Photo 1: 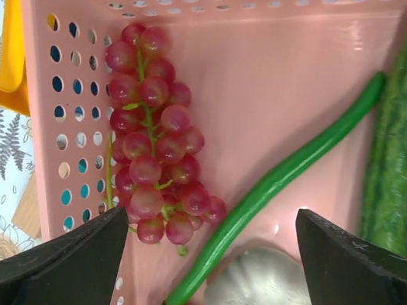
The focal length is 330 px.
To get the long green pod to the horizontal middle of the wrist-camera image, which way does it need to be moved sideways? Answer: left
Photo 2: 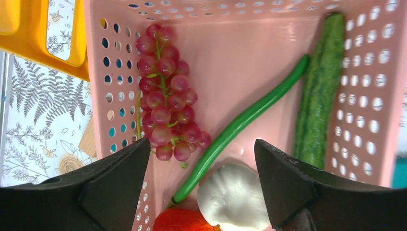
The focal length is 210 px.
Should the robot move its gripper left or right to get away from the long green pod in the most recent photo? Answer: left
